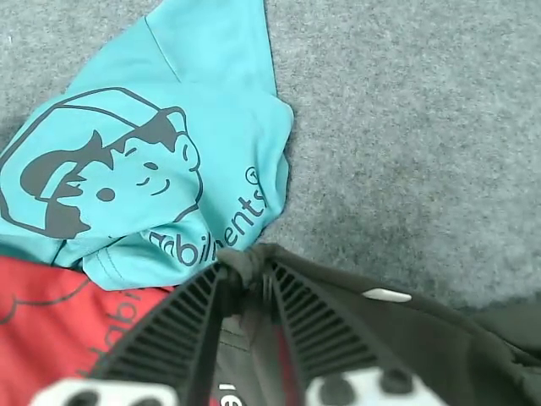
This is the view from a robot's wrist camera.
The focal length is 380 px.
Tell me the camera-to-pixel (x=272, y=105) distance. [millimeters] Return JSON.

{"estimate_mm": 269}

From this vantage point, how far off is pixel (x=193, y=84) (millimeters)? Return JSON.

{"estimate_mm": 276}

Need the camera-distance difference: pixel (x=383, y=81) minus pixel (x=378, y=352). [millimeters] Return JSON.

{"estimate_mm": 195}

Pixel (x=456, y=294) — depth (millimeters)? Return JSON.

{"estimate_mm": 257}

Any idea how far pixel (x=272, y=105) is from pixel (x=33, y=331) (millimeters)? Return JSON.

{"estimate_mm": 200}

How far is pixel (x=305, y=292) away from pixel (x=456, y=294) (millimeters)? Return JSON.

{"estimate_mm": 190}

